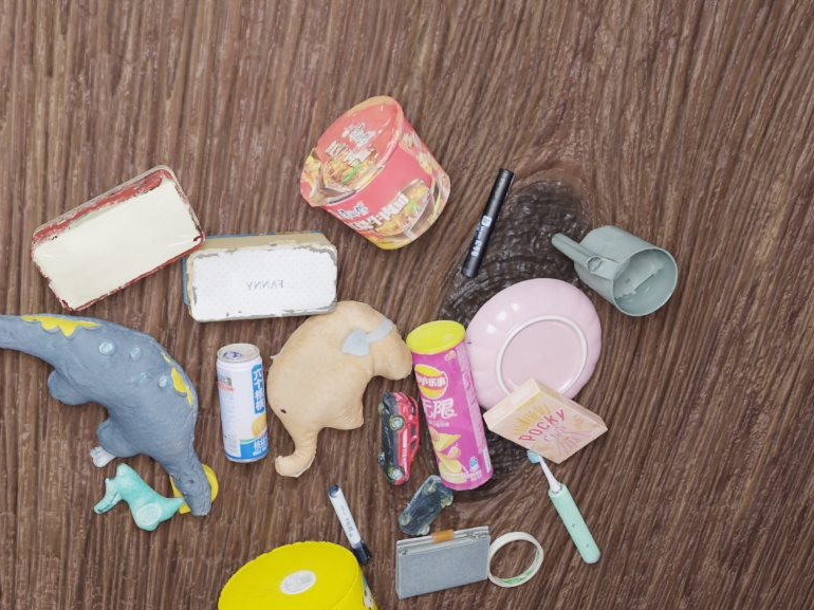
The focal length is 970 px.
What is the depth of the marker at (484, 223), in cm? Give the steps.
Edge pixels: (509, 169), (466, 278)
Actual span parallel to the image plane ≈ 13.7 cm
Span in the image = √((509 - 466)² + (278 - 169)²) = 117 px
Depth = focal length · actual span / span in the image = 970 · 13.7 / 117 = 113.6 cm
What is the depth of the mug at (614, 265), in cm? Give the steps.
Edge pixels: (556, 233), (655, 311)
Actual span parallel to the image plane ≈ 15.0 cm
Span in the image = √((655 - 556)² + (311 - 233)²) = 126 px
Depth = focal length · actual span / span in the image = 970 · 15.0 / 126 = 115.5 cm
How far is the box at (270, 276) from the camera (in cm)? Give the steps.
Edge pixels: (182, 280), (337, 271)
Actual span parallel to the image plane ≈ 17.4 cm
Span in the image = √((337 - 182)² + (280 - 271)²) = 155 px
Depth = focal length · actual span / span in the image = 970 · 17.4 / 155 = 108.9 cm
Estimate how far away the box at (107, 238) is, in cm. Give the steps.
Edge pixels: (43, 276), (189, 200)
Actual span parallel to the image plane ≈ 17.3 cm
Span in the image = √((189 - 43)² + (276 - 200)²) = 165 px
Depth = focal length · actual span / span in the image = 970 · 17.3 / 165 = 101.7 cm
